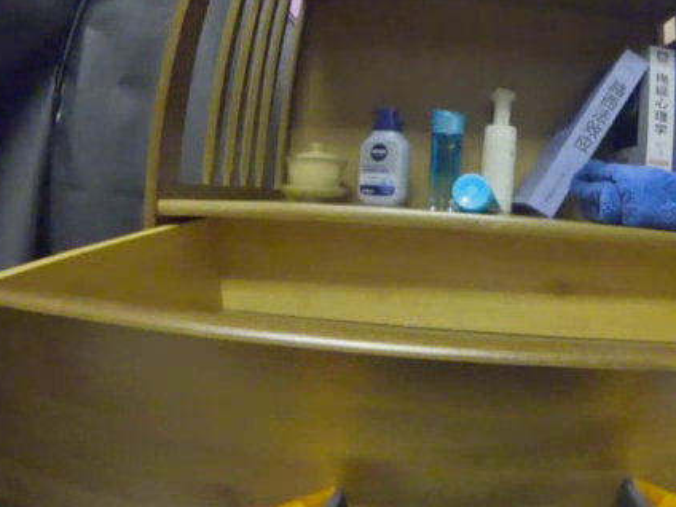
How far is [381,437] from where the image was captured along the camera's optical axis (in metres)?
0.138

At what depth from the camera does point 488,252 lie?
0.442 m

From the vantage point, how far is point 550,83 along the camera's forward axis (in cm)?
67.7

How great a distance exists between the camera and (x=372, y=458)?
0.140 metres

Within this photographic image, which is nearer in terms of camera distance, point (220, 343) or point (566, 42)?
point (220, 343)

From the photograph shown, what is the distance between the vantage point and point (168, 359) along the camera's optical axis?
0.152 meters

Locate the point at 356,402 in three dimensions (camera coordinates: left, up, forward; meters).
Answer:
(-0.004, -0.046, 0.138)

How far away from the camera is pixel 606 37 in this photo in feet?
2.135

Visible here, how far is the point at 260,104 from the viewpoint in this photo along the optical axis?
0.636 m

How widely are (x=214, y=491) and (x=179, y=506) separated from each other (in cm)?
2.0

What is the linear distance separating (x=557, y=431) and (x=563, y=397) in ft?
0.039

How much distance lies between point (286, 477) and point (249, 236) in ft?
1.197

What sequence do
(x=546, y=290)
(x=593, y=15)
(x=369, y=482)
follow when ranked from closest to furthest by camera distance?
(x=369, y=482) < (x=546, y=290) < (x=593, y=15)

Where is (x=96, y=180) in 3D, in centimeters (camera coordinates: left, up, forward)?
(38.1, 13.2, 74.3)

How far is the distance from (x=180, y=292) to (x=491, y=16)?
24.27 inches

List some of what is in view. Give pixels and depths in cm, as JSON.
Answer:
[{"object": "small cream lidded jar", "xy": [313, 168], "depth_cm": 64.8}, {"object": "book", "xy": [582, 134], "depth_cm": 51.4}, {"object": "dark cap", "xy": [385, 121], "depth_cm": 64.3}, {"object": "white pump bottle", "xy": [501, 152], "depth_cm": 63.6}]

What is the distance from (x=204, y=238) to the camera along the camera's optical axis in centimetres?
46.8

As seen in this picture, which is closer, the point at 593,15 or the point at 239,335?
the point at 239,335
